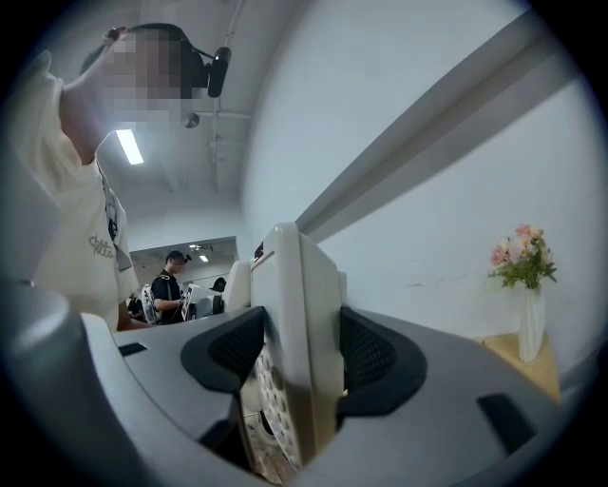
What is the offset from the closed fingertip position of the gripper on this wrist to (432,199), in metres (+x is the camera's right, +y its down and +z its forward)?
(0.449, -0.193, 0.276)

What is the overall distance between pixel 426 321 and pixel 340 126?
843mm

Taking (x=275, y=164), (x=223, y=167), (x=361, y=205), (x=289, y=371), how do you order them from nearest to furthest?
(x=289, y=371)
(x=361, y=205)
(x=275, y=164)
(x=223, y=167)

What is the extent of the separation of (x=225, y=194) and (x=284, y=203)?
2.849 meters

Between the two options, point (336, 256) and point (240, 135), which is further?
point (240, 135)

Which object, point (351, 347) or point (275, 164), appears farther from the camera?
point (275, 164)

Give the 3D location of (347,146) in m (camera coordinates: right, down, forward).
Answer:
(0.162, -0.343, 0.463)

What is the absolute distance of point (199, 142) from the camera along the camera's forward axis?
71.76 inches

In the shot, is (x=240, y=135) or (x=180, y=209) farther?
(x=180, y=209)

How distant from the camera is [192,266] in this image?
4107 millimetres

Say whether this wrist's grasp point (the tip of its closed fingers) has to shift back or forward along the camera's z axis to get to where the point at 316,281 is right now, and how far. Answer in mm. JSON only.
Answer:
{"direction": "back", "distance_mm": 22}

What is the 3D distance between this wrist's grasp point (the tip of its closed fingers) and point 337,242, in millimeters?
770

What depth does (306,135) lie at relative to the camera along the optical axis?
663 mm

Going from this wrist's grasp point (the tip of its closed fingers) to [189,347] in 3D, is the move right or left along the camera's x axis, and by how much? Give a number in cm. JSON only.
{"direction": "left", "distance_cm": 3.7}

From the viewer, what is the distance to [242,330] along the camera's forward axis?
6.8 cm

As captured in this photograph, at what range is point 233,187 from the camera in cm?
305.3

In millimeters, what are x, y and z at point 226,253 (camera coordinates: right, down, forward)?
(-2731, 470, 4752)

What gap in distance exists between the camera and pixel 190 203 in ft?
8.757

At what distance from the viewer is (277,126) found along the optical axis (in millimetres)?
939

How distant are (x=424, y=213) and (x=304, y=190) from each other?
1.890 ft

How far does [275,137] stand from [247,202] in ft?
5.019

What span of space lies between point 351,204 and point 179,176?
3.402 m

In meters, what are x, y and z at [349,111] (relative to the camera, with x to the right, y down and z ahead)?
(0.169, -0.475, 0.413)

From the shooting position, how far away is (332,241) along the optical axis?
0.892 meters

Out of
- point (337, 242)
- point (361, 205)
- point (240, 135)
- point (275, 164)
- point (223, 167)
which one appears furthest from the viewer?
point (223, 167)

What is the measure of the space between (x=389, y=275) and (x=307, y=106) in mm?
949

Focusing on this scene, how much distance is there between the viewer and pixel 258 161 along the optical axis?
1.469 metres
